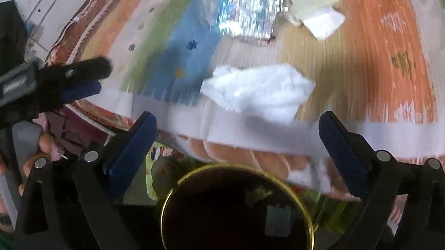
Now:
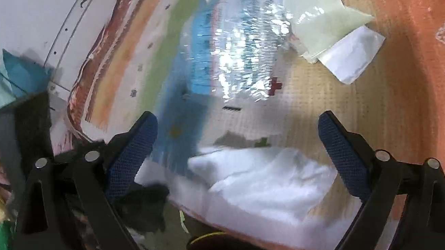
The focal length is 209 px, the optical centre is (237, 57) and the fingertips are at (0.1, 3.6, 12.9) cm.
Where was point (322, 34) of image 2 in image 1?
[308, 4]
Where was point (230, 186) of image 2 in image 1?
[239, 96]
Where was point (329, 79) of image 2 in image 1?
[307, 35]
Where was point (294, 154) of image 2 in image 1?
[288, 68]
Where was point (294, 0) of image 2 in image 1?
out of view
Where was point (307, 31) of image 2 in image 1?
[299, 1]
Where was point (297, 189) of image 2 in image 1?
[290, 93]
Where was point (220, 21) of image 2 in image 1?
out of view
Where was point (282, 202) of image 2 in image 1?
[279, 103]
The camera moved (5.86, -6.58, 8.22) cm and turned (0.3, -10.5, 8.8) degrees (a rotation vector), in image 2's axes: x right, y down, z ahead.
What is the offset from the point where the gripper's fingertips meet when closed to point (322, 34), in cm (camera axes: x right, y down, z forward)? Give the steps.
Match in image 1: (308, 4)
Lens distortion: too large to triangulate
Depth by eye ≈ 15.3 cm
Right of the camera ≈ 6.6 cm
Down from the camera ≈ -1.8 cm
From the fingertips = (right, down, depth) - fingertips = (6.6, -1.8, 15.3) - (0.1, 3.6, 12.9) = (6.5, -5.4, 2.4) cm
Between the fingers? no
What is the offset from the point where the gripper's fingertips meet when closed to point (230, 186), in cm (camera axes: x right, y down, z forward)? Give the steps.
Match in image 1: (239, 96)
Lens distortion: too large to triangulate
Depth by eye ≈ 15.4 cm
Right of the camera ≈ -0.6 cm
Down from the camera ≈ 11.1 cm
From the fingertips = (right, down, depth) - fingertips = (-0.6, 11.1, 15.4) - (0.1, 3.6, 12.9) = (-0.7, 7.5, 2.5) cm
Between the fingers? no
